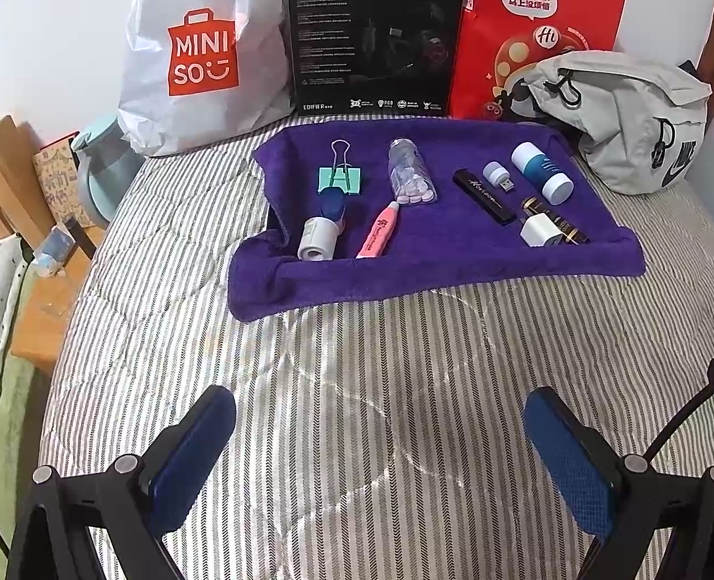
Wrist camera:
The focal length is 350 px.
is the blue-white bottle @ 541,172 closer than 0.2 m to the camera no
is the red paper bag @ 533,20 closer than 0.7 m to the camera yes
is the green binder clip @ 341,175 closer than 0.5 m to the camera yes
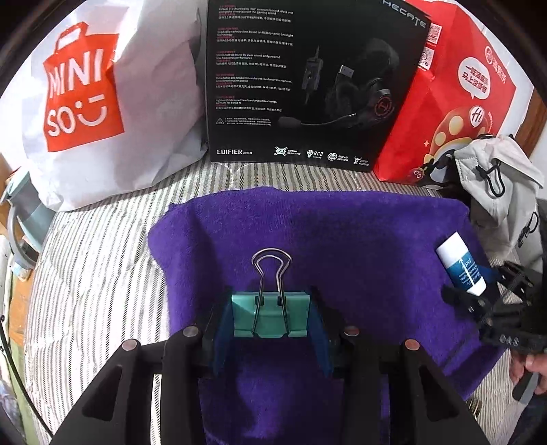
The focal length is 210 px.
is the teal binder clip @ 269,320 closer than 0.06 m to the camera no
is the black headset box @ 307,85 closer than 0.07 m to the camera no
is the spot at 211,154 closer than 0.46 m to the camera yes
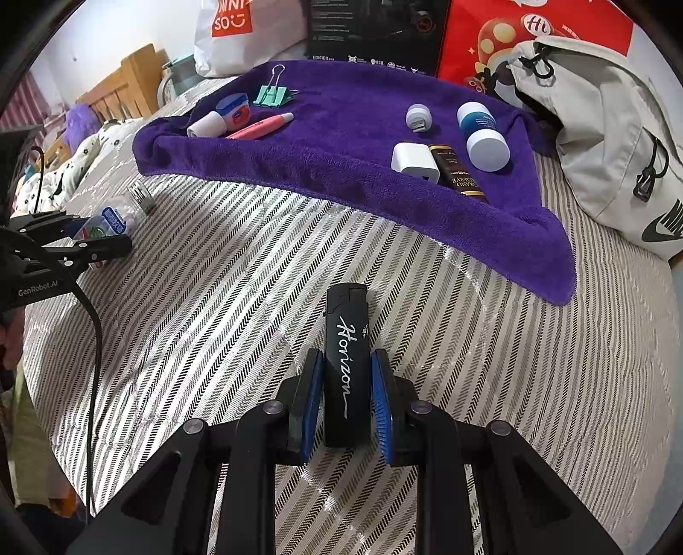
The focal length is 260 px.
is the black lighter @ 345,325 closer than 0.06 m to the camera no
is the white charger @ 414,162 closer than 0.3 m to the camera yes
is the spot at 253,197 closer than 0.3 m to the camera yes
